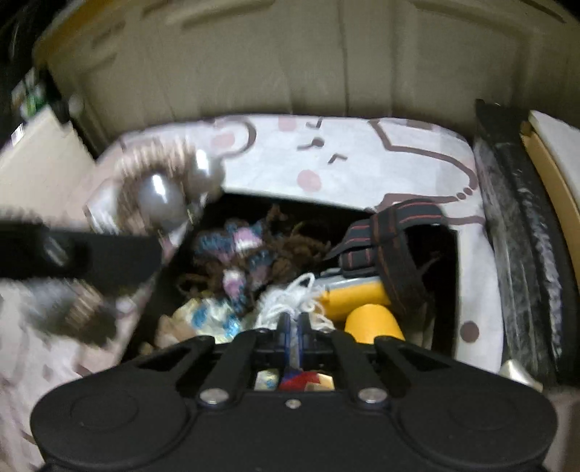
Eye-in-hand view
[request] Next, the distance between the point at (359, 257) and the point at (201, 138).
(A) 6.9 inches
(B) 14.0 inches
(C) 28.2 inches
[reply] B
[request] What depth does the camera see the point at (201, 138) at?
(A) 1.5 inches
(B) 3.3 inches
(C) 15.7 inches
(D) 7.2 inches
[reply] C
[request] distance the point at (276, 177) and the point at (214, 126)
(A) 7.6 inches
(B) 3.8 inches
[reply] A
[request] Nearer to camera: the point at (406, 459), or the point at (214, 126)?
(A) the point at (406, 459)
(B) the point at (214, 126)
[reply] A
